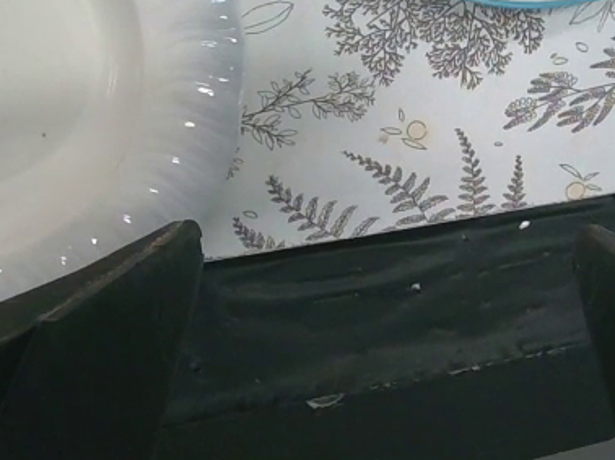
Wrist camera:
Question: How far must the jaws travel forward to reach the level of the plain white plate at (64, 51) (centimeters)? Digits only.
Answer: 6.8

Question: am I lined up on the plain white plate at (64, 51) to within 4 centimeters
Yes or no?
Answer: No

